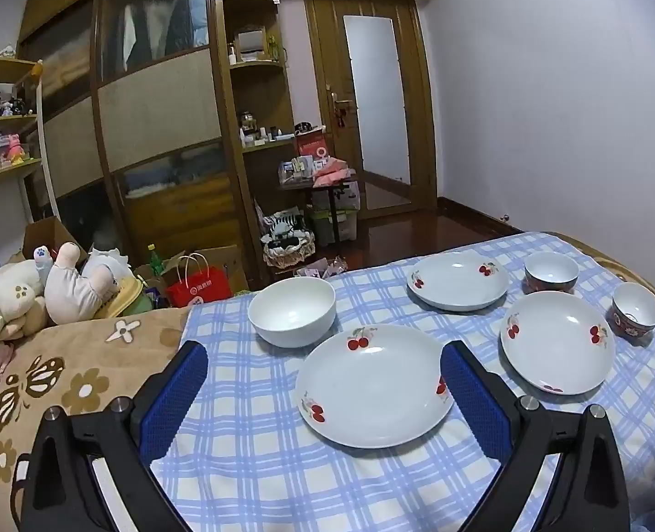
Prompt: As seen in the photo, which lies farther from the camera: pixel (x=308, y=399) or pixel (x=308, y=291)?
Response: pixel (x=308, y=291)

Prompt: What's the camera's distance to pixel (x=477, y=79)?
Response: 1.370 meters

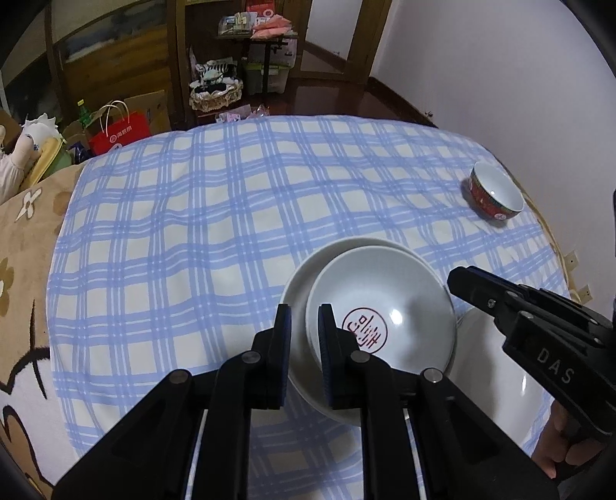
Prompt: As seen in the photo, which lies farther from the camera: pixel (x=327, y=367) or pixel (x=138, y=115)?
Response: pixel (x=138, y=115)

Prompt: What's the camera's distance to pixel (x=173, y=346)?
Response: 0.164 meters

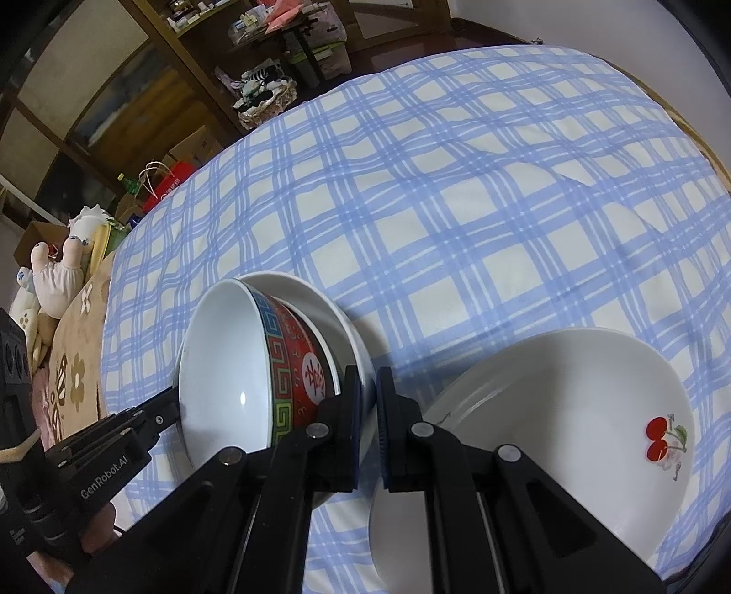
Prompt: As seen in the photo, which lies farther from the camera: pixel (x=556, y=164) or pixel (x=574, y=451)?
Response: pixel (x=556, y=164)

Prompt: What's the camera's distance to pixel (x=213, y=177)?
Response: 0.296 meters

